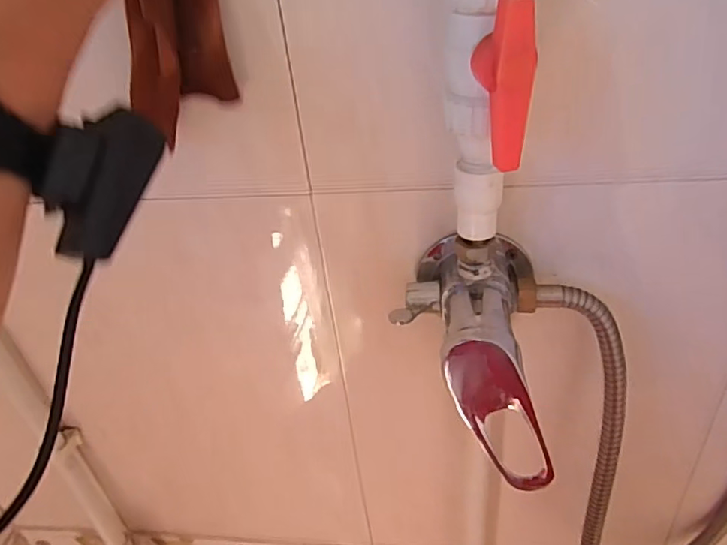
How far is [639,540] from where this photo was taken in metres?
0.571

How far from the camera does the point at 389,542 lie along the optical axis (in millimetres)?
632

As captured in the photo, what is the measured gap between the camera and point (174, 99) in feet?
1.079

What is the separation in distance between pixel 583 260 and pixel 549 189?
6.3 centimetres

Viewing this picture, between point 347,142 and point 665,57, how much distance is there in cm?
18.6

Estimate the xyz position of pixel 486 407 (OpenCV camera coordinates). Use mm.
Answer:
(73, 80, 333)

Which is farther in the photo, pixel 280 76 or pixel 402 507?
pixel 402 507

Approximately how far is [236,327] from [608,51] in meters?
0.333

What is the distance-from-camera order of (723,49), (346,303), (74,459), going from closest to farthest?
(723,49), (346,303), (74,459)

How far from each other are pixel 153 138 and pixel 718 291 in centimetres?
37.7

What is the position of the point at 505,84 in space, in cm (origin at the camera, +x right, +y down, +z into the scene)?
(6.6, -8.7, 25.9)

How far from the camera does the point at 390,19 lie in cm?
31.3

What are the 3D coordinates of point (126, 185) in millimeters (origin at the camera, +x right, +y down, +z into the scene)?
(-105, -39, 247)

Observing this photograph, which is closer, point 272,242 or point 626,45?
point 626,45

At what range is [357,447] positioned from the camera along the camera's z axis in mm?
542

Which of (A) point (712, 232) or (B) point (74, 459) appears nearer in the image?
(A) point (712, 232)

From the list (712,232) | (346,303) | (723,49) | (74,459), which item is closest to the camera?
(723,49)

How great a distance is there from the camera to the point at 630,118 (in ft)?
1.080

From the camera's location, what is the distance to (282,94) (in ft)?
1.119

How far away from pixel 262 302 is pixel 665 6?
1.065 feet

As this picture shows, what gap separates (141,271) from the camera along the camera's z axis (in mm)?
425

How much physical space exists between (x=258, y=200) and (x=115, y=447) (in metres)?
0.364

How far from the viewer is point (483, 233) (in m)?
0.348
